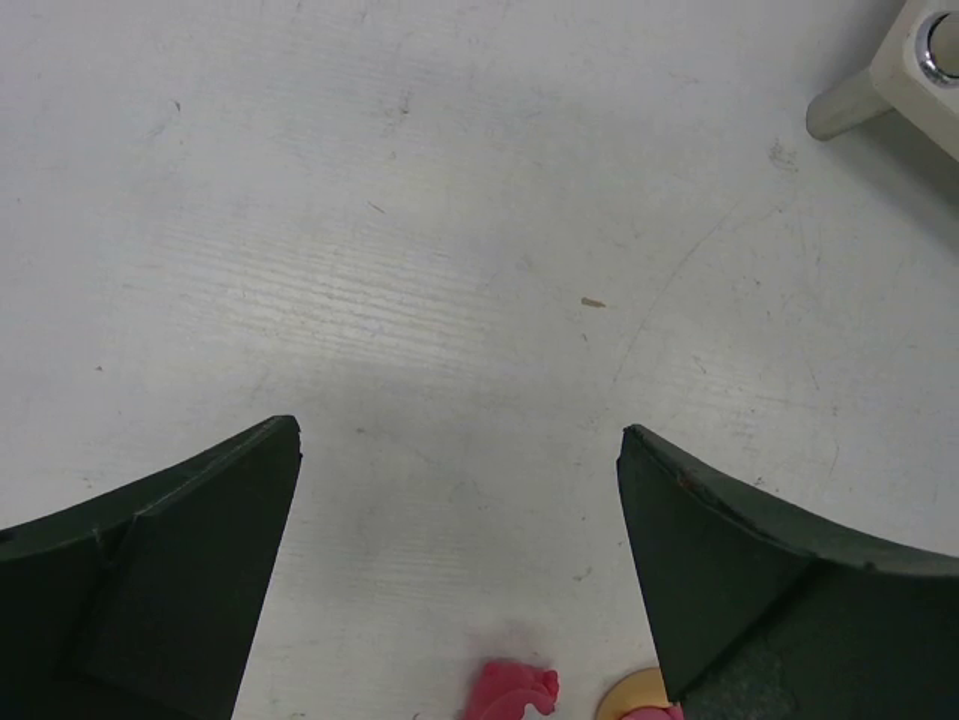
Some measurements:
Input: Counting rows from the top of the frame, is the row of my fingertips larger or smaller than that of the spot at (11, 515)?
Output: Smaller.
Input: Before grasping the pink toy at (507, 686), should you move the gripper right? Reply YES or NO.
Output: YES.
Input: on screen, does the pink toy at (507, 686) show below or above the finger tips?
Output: Below.
